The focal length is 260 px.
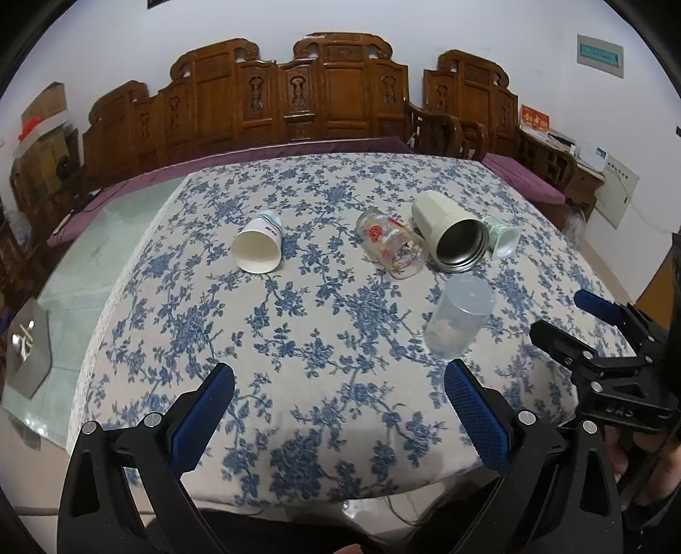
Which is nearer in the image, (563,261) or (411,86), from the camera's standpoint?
(563,261)

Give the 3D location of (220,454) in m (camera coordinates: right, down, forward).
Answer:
(-0.114, 0.157, 0.195)

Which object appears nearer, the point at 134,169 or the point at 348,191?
the point at 348,191

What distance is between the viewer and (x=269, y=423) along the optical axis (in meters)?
0.22

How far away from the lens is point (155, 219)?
0.49 m

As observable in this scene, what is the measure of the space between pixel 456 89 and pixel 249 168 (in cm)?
132.8

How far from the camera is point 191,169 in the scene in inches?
40.39

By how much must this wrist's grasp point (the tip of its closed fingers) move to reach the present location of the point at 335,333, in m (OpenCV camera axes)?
(-0.005, 0.015, 0.165)

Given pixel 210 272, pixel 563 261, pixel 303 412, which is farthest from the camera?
pixel 563 261

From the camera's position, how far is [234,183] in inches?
23.00

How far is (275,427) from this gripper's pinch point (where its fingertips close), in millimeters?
145

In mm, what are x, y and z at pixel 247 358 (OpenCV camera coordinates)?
(-101, 76, 270)

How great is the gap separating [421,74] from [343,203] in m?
1.29

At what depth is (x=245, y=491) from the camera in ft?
0.57

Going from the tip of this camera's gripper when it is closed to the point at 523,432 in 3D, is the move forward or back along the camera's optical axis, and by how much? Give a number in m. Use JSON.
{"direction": "back", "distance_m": 0.071}

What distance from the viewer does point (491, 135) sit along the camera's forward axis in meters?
1.25

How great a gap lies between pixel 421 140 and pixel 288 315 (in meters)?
1.13

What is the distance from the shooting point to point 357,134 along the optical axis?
1228mm

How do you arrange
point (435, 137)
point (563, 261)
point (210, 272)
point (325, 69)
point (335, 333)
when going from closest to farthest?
point (335, 333) < point (210, 272) < point (563, 261) < point (435, 137) < point (325, 69)

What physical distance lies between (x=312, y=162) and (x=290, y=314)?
0.53 m

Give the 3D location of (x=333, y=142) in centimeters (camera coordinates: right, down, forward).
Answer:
(-3.2, -72.9, 116.1)

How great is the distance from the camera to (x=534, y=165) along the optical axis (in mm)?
1140

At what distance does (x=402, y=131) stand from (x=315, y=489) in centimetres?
153.2

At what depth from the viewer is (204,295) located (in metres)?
0.33

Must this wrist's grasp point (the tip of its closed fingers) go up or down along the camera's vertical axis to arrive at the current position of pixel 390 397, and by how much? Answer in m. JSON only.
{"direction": "down", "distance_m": 0.073}

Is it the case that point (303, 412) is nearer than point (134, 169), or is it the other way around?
point (303, 412)

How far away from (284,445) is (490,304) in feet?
0.78
